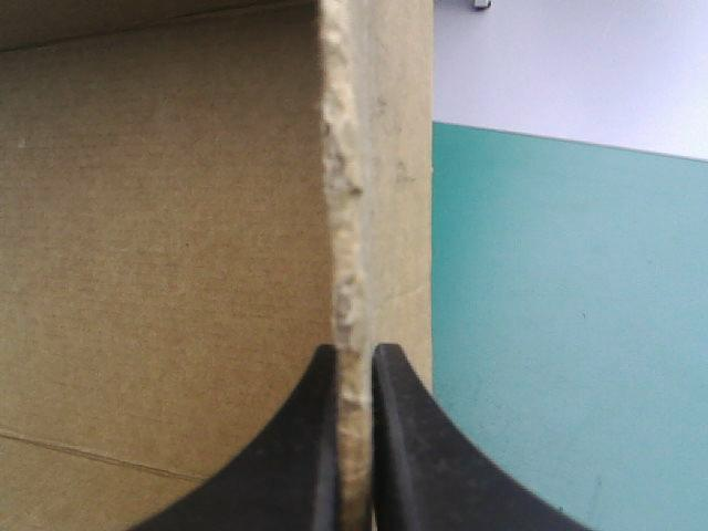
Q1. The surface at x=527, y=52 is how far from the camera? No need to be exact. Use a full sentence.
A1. In camera coordinates, the surface at x=527, y=52 has a depth of 172 centimeters.

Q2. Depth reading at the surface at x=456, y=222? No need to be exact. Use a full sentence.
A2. The surface at x=456, y=222 lies at roughly 61 centimeters from the camera.

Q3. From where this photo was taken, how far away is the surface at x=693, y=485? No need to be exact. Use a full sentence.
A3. The distance between the lens and the surface at x=693, y=485 is 42 centimeters.

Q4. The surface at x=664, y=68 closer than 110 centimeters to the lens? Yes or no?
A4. no

